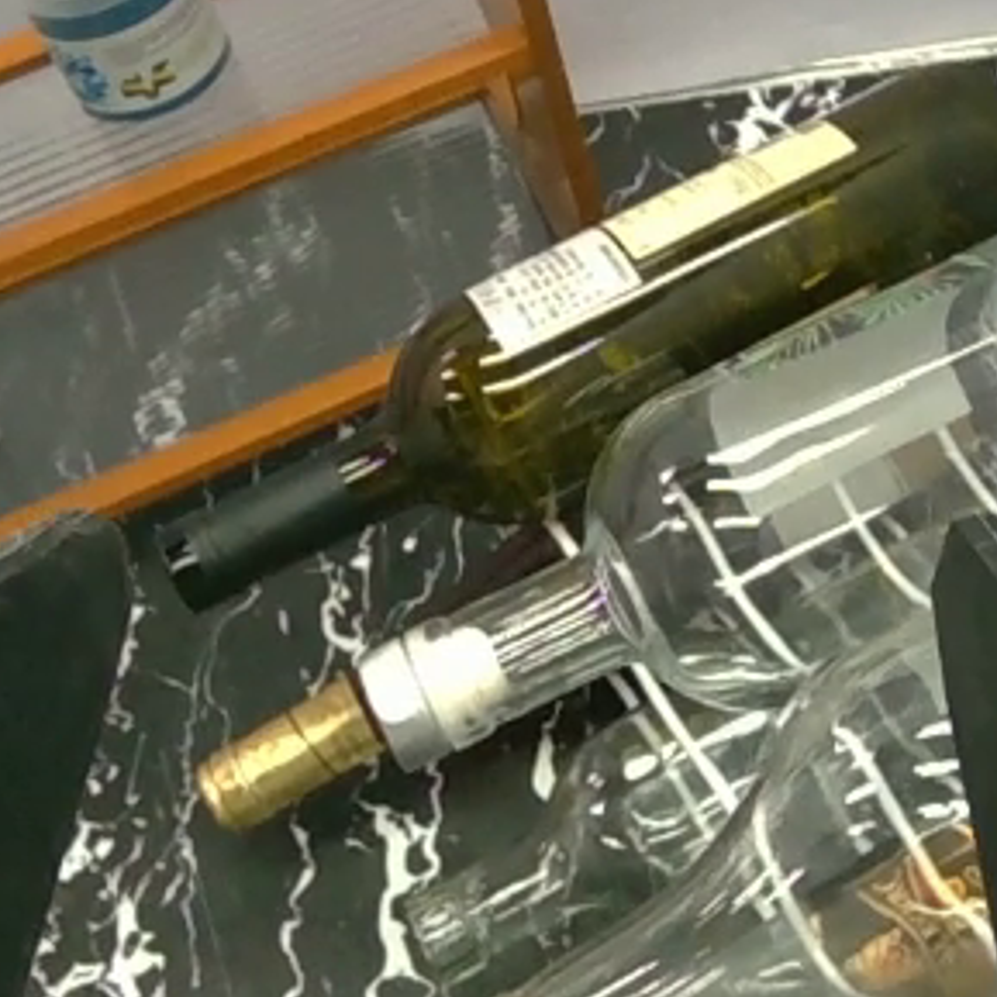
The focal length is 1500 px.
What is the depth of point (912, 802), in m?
0.359
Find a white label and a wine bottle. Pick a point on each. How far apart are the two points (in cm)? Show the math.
White label: at (674, 215), depth ≈ 44.8 cm
Wine bottle: at (877, 191), depth ≈ 44.8 cm
Offset in the image plane ≈ 6.1 cm
Depth offset = 44.8 - 44.8 = 0.0 cm
Straight-line distance = sqrt(offset in the image plane^2 + depth offset^2) = sqrt(6.1^2 + 0.0^2) = 6.1 cm
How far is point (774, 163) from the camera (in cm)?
45.4
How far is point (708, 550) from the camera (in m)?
0.378
